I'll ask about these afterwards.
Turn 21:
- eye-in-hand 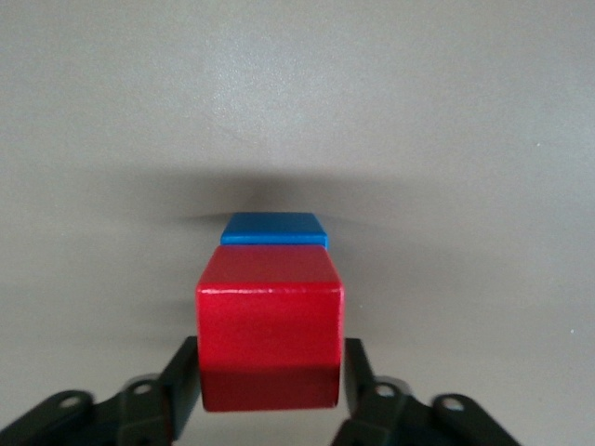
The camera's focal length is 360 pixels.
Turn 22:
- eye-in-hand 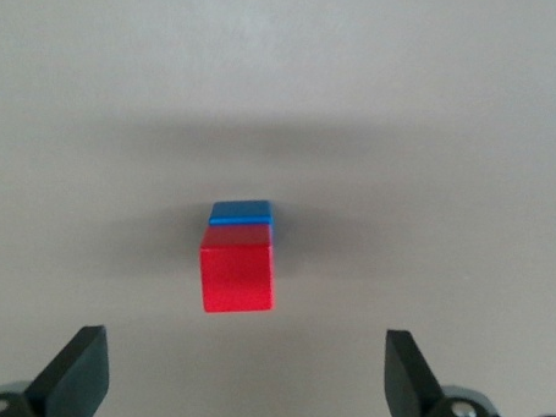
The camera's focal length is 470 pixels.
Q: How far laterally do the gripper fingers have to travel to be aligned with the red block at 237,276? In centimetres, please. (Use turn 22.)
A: left by 1.8 centimetres
